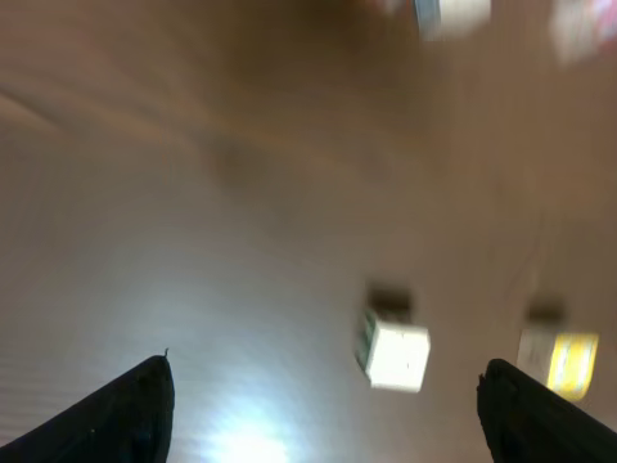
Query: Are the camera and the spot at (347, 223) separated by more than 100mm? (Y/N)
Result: Y.
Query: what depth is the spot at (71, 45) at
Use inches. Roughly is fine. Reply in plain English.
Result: Along the camera's viewing axis, the spot at (71, 45) is 9in out.
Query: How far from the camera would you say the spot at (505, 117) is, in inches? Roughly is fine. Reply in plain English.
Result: The spot at (505, 117) lies at roughly 10in from the camera.
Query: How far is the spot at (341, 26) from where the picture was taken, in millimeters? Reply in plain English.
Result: The distance from the camera to the spot at (341, 26) is 244mm.
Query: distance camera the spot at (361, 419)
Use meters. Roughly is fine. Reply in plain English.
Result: The spot at (361, 419) appears at a camera distance of 0.26m.
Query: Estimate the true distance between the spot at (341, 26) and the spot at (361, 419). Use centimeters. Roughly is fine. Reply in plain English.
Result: The spot at (361, 419) lies at a distance from the spot at (341, 26) of about 24cm.
